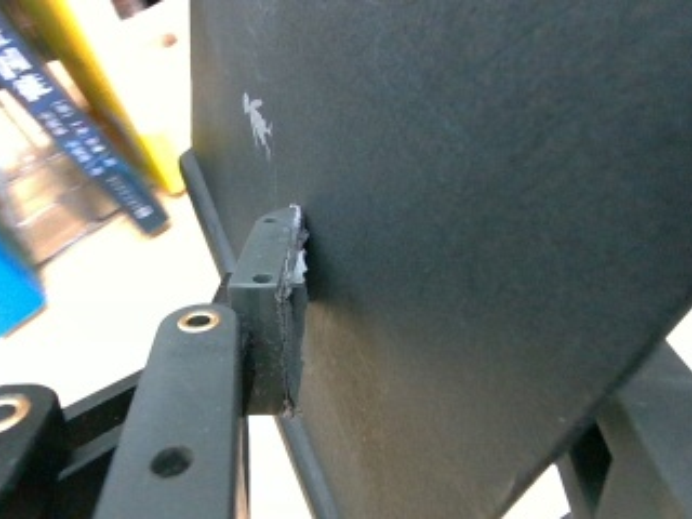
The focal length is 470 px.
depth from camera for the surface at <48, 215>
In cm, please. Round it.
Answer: 27
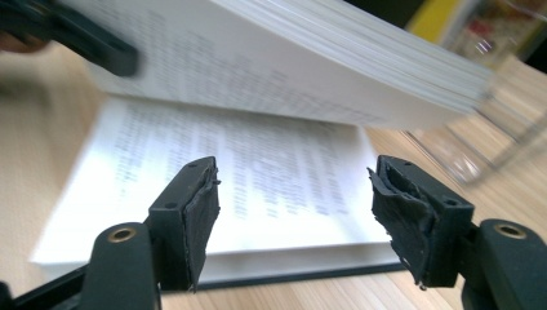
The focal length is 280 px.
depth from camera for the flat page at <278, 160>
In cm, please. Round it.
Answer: 22
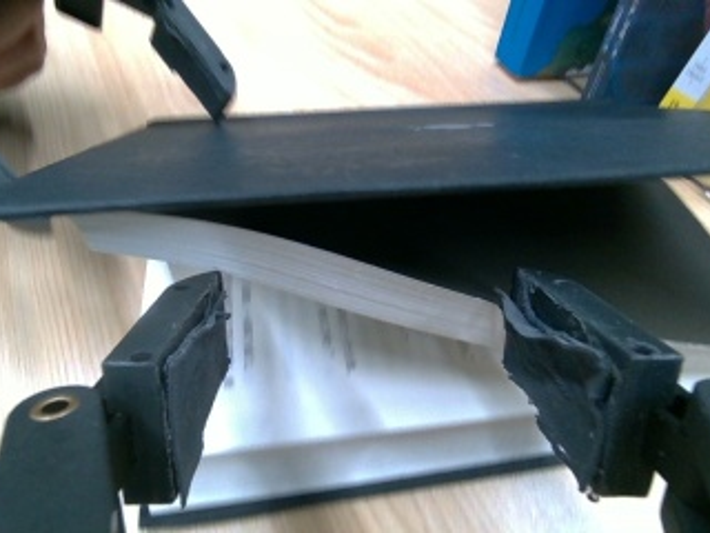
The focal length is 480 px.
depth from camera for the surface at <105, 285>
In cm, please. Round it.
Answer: 19
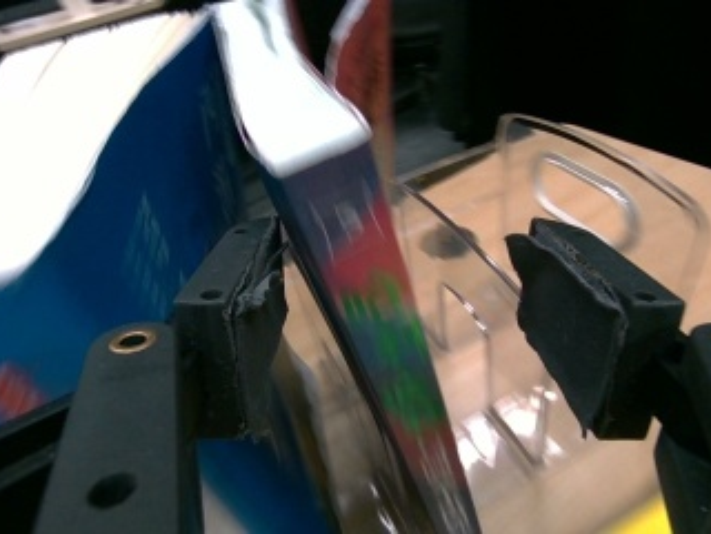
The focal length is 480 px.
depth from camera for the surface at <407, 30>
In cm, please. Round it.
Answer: 172
